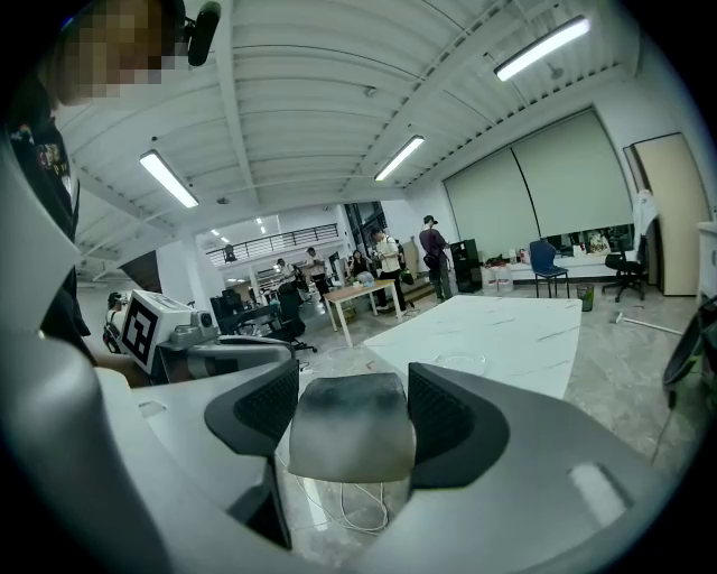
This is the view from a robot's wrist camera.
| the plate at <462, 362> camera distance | 0.42 meters |
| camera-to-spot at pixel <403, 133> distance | 2.09 meters |
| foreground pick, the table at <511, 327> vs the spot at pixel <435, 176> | The table at <511, 327> |
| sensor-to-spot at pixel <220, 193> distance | 2.19 meters |
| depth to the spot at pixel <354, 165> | 2.78 meters |
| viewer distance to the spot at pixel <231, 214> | 2.75 meters |
